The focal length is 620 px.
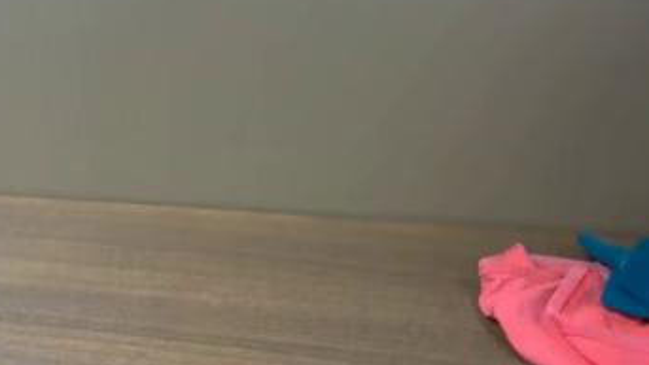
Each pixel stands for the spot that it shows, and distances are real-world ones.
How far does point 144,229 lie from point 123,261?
0.220ft

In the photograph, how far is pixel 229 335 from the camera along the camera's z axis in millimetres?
430

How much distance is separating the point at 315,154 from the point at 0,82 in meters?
0.322

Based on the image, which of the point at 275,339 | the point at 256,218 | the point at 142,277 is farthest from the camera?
the point at 256,218

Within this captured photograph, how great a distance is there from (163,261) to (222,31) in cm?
21.6

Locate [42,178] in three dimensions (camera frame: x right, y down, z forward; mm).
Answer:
(-301, -5, 619)

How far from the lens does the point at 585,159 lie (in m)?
0.615

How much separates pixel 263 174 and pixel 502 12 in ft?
0.838

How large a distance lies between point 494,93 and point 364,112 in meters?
0.115

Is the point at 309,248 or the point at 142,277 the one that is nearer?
the point at 142,277

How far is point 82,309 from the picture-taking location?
441 mm

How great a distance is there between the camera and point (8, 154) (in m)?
0.607

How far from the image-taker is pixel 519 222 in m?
0.643

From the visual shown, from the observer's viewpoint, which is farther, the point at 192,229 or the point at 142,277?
the point at 192,229

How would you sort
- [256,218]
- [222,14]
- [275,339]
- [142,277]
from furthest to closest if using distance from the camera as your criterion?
[256,218]
[222,14]
[142,277]
[275,339]

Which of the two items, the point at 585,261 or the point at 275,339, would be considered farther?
the point at 585,261

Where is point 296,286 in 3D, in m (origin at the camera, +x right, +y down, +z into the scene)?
(-0.024, 0.085, 0.503)

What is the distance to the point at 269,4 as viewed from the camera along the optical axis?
552mm

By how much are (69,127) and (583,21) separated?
0.478 meters

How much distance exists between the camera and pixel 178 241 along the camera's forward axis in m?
0.558

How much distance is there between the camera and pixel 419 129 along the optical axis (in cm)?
60.2

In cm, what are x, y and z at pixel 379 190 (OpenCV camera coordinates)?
(5.1, 0.8, 62.7)

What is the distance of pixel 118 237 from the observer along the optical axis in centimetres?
55.6
